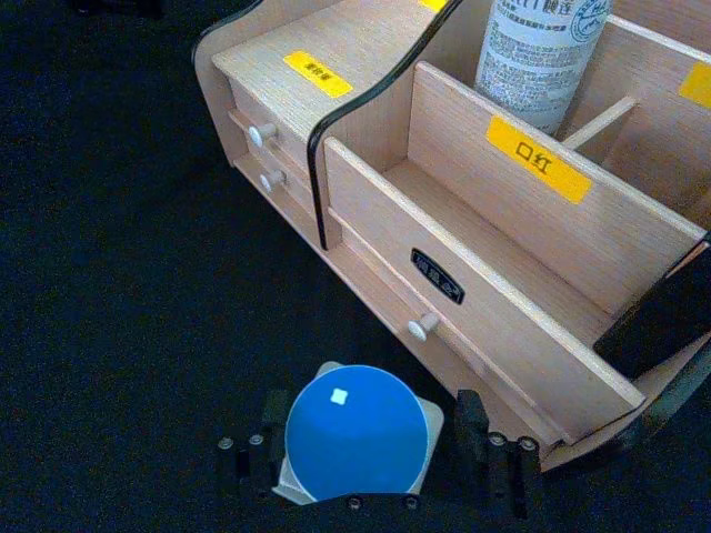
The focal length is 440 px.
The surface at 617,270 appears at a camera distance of 178 millimeters.
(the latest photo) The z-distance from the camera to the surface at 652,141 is 198 millimeters.
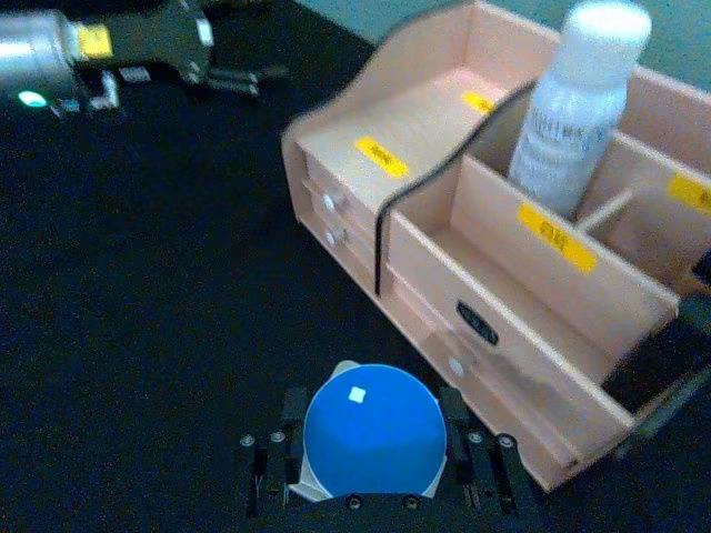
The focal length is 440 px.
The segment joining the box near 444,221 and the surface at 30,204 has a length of 382 millimeters.
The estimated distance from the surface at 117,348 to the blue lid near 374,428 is 239 millimeters.
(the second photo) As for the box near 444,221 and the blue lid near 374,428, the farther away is the box.
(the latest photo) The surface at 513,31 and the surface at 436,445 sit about 308 millimeters from each other.
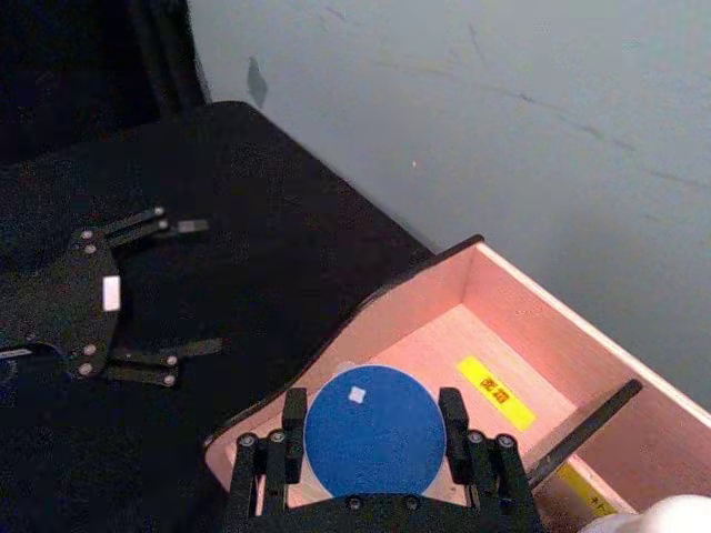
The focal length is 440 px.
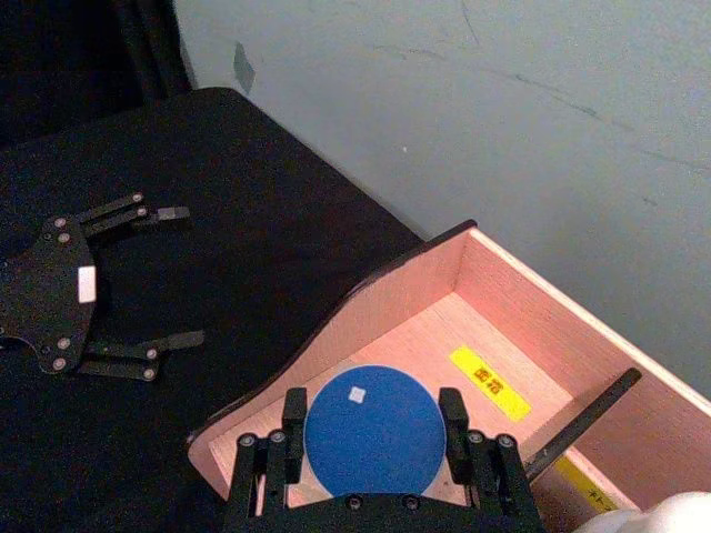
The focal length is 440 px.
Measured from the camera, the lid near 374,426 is 154 millimeters away.
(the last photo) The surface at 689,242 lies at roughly 242 millimeters from the camera.
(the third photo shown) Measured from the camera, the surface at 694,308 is 261 millimeters away.
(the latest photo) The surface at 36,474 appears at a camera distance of 290 millimeters.
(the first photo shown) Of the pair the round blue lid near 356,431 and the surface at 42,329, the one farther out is the surface at 42,329.
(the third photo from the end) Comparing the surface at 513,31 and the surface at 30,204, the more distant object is the surface at 30,204.
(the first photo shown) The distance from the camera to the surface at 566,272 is 202 millimeters.
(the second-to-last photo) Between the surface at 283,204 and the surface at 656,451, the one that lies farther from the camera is the surface at 283,204.
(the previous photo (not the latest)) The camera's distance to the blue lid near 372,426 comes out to 152 millimeters.
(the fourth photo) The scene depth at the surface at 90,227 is 247 millimeters.
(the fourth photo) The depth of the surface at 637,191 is 252 millimeters.
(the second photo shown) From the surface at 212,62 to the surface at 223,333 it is 202 millimeters.
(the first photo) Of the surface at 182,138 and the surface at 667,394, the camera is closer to the surface at 667,394.
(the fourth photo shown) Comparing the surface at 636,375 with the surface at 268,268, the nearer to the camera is the surface at 636,375.
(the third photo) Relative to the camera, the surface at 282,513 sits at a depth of 109 millimeters.
